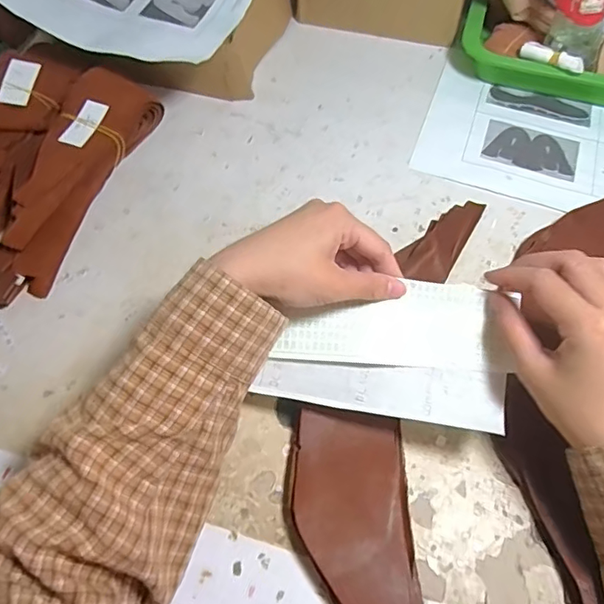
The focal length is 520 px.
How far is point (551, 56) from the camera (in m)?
0.50
